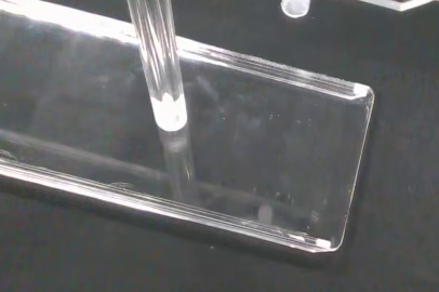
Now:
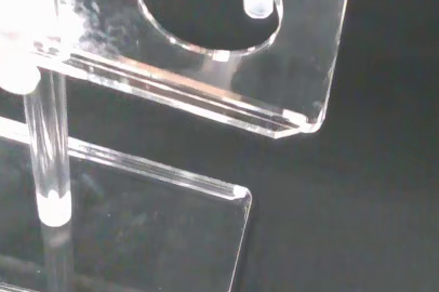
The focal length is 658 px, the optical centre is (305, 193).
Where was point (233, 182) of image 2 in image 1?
[353, 80]
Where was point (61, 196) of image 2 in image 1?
[175, 99]
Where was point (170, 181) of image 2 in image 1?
[286, 81]
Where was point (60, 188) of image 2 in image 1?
[173, 91]
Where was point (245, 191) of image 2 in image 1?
[367, 90]
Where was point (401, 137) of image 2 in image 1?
out of view
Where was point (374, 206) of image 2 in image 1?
out of view
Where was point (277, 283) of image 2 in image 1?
[402, 185]
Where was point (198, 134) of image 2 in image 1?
[312, 27]
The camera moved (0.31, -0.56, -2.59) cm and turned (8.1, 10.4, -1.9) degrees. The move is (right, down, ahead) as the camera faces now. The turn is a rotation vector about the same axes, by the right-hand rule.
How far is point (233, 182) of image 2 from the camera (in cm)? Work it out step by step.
Same point in image 1: (353, 80)
Lens distortion: small
Without the rotation = (353, 80) rotated by (-8.1, -10.4, 1.9) degrees = (235, 174)
Disparity in y = 174 - 182 = -8 px, too small to triangulate
Estimated depth ≈ 39.4 cm
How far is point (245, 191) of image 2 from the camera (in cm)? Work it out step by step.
Same point in image 1: (367, 90)
Lens distortion: small
Without the rotation = (367, 90) rotated by (-8.1, -10.4, 1.9) degrees = (249, 184)
Disparity in y = 184 - 191 = -7 px, too small to triangulate
Estimated depth ≈ 39.3 cm
